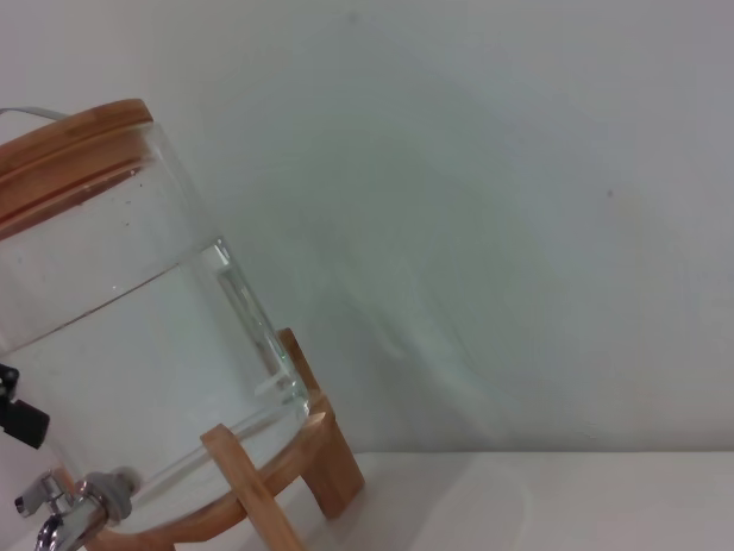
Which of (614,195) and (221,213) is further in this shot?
(221,213)

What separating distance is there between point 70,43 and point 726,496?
583 millimetres

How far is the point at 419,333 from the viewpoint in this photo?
20.89 inches

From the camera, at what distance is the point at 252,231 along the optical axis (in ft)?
1.923

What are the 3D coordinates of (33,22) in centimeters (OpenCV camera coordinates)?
(-28.5, -21.7, 62.7)

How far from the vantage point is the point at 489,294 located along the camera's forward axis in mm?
475

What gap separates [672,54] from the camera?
1.125 feet

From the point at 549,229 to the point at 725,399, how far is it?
138 millimetres

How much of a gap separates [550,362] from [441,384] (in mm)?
98

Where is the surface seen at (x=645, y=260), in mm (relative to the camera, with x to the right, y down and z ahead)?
(154, -9, 399)

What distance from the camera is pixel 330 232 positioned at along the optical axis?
53.5cm

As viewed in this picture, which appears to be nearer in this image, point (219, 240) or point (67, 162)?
point (67, 162)

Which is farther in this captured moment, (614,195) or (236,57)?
(236,57)

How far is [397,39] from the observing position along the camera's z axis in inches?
16.76

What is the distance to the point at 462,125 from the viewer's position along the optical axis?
1.399 ft

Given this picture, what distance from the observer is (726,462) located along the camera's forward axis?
409 mm

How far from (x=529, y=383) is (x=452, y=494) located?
0.097 metres
